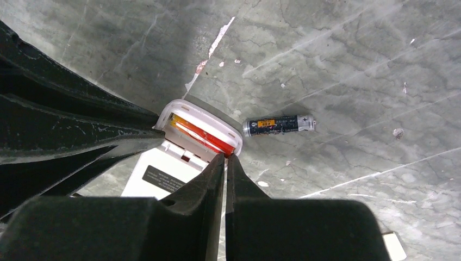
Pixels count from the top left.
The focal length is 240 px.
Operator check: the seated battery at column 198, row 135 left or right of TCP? Left, that's it.
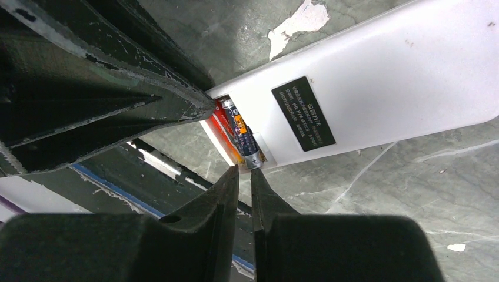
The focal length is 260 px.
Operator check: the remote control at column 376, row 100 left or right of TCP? Right, that's it.
